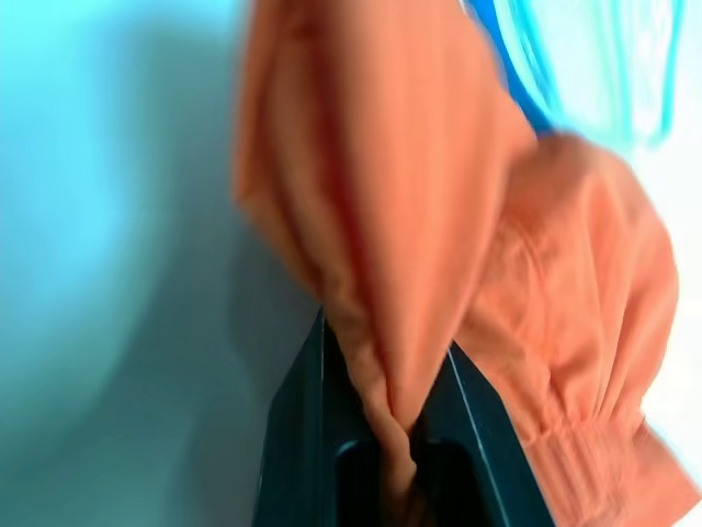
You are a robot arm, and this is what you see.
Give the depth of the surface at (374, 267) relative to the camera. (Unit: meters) about 0.065 meters
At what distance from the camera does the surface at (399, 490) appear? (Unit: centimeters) about 6.0 centimeters
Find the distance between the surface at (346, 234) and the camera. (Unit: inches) about 2.5 inches
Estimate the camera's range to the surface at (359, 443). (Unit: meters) about 0.056 meters
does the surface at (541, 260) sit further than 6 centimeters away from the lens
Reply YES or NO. YES
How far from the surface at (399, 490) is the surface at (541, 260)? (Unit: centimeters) about 7.3 centimeters
